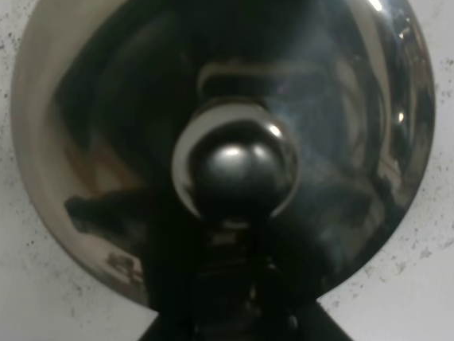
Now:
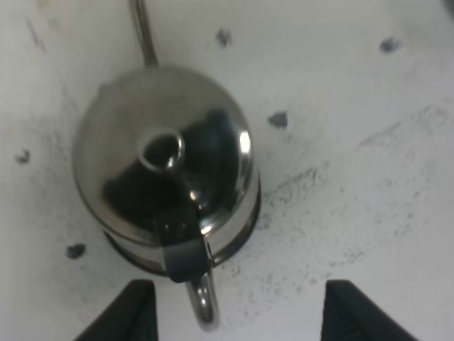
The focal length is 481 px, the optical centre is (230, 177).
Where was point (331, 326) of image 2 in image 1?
on the gripper
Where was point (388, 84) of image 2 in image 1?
out of view
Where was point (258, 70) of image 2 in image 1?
out of view
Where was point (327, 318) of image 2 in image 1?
on the gripper
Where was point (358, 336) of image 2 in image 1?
on the gripper
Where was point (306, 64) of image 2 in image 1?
out of view
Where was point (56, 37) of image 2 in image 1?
out of view
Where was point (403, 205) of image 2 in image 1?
out of view
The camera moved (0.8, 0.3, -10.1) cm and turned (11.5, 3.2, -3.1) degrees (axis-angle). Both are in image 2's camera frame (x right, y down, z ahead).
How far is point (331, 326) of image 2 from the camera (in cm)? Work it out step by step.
In image 1: it moves with the camera, so can't triangulate
Depth by eye ≈ 11.3 cm
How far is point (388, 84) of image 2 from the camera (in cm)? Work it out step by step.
In image 1: out of view, so can't triangulate
Depth by eye ≈ 29.0 cm
